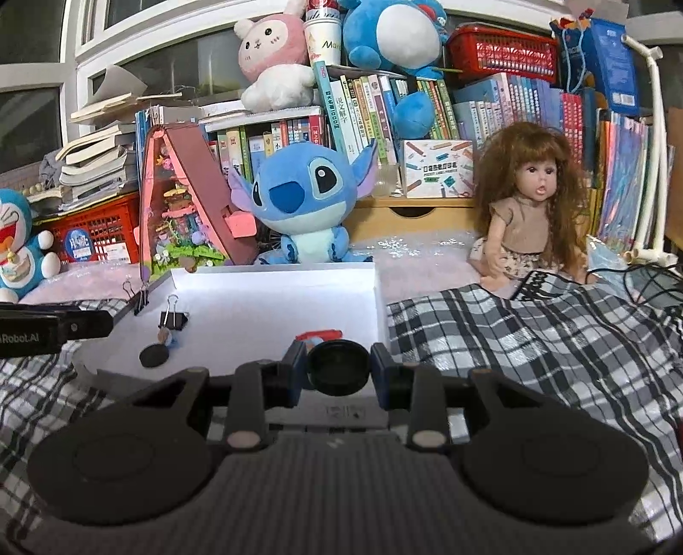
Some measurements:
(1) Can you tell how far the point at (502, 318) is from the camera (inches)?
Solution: 12.0 in
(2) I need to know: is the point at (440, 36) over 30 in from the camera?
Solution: No
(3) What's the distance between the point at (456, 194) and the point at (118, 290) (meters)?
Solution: 0.583 m
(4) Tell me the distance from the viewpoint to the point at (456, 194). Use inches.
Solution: 19.5 in
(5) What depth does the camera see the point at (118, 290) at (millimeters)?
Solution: 434 mm
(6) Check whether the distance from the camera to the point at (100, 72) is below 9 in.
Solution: No
